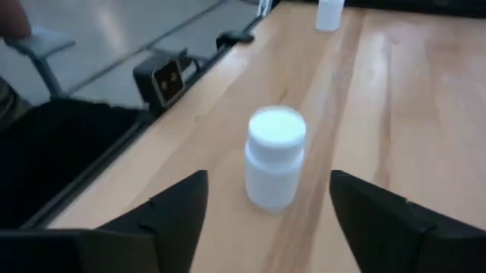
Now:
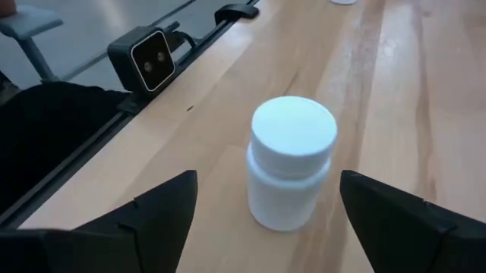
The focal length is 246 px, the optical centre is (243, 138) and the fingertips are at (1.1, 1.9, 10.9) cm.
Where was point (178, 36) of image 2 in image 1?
[187, 61]
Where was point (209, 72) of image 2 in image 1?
[213, 88]
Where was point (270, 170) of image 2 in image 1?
[262, 159]
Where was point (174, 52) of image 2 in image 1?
[183, 73]
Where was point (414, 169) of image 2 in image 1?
[376, 164]
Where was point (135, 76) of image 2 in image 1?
[155, 93]
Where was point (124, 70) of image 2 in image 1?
[146, 88]
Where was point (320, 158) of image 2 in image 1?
[296, 149]
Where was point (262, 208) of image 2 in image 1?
[257, 190]
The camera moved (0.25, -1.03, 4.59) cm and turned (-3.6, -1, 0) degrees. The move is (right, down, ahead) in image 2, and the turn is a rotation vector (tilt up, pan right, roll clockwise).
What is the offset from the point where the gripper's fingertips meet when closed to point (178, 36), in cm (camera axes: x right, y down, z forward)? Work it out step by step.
Same point in image 1: (187, 61)
Lens distortion: small
Corrected for the turn = (187, 61) rotated by (3.6, 1, 0) degrees = (190, 44)
Disparity in x = 190 - 178 = 12 px
Pixels from centre = 190 - 243 = -53 px
Depth = (focal length × move right - pixels from centre × move ahead) / disparity = (246 × 0.25 - (-53) × 4.59) / 12 = (61.5 - (-243.27)) / 12 = 304.77 / 12 = 25.4 cm
Right of the camera = (x - centre x) × depth / focal length = (178 - 243) × 25.4 / 246 = -6.7 cm
Down from the camera = (y - centre y) × depth / focal length = (36 - 138) × 25.4 / 246 = -10.5 cm
Offset = (right, down, depth) - fingertips = (-6.7, -10.5, 25.4) - (1.1, 1.9, 10.9) = (-7.8, -12.4, 14.5) cm
Would closing now pinch that exact spot? no
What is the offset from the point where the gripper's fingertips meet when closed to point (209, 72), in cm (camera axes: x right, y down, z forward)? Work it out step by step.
Same point in image 1: (213, 88)
Lens distortion: small
Corrected for the turn = (213, 88) rotated by (3.6, 1, 0) degrees = (217, 72)
Disparity in x = 217 - 209 = 8 px, too small to triangulate
Depth by eye ≈ 25.3 cm
Right of the camera = (x - centre x) × depth / focal length = (209 - 243) × 25.3 / 246 = -3.5 cm
Down from the camera = (y - centre y) × depth / focal length = (72 - 138) × 25.3 / 246 = -6.8 cm
Offset = (right, down, depth) - fingertips = (-3.5, -6.8, 25.3) - (1.1, 1.9, 10.9) = (-4.6, -8.7, 14.4) cm
Would closing now pinch that exact spot? no
